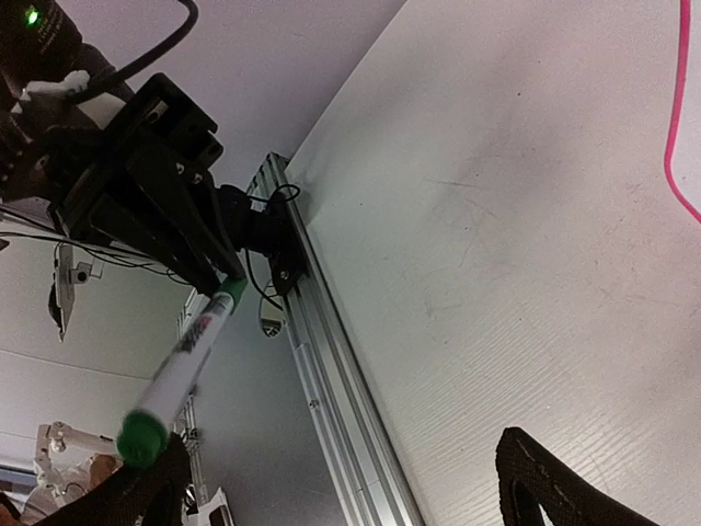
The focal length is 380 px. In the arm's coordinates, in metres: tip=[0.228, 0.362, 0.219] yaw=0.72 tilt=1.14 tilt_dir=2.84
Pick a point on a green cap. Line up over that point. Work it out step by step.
Green cap: at (142, 441)
Spot straight below the gripper: (573, 414)
Offset right in the image ≈ -0.008 m
Offset up in the image ≈ 0.002 m
Image right, in the arm's axes = (cos(yaw), sin(yaw)) = (cos(0.72), sin(0.72)) = (0.752, 0.659)
Image up, in the arm's axes = (-sin(yaw), cos(yaw)) = (-0.659, 0.752)
Move = offset right · image right + offset up · image up = -0.008 · (0.752, 0.659) + 0.002 · (-0.659, 0.752) = (-0.007, -0.004) m
Target = tip + move = (0.228, 0.362) + (-0.007, -0.004) = (0.221, 0.358) m
Distance to move = √((-0.007)² + (-0.004)²) = 0.008 m
Lined up already (within 0.02 m)? 0.008 < 0.02, so yes
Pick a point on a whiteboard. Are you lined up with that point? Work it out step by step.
Whiteboard: at (507, 246)
Spot straight below the gripper: (573, 414)
Offset right in the image ≈ -0.033 m
Offset up in the image ≈ 0.151 m
Image right, in the arm's axes = (cos(yaw), sin(yaw)) = (cos(0.72), sin(0.72)) = (0.752, 0.659)
Image up, in the arm's axes = (-sin(yaw), cos(yaw)) = (-0.659, 0.752)
Move = offset right · image right + offset up · image up = -0.033 · (0.752, 0.659) + 0.151 · (-0.659, 0.752) = (-0.124, 0.092) m
Target = tip + move = (0.228, 0.362) + (-0.124, 0.092) = (0.104, 0.454) m
Distance to move = √((-0.124)² + 0.092²) = 0.154 m
Lined up (within 0.02 m)? 0.154 ≥ 0.02, so no
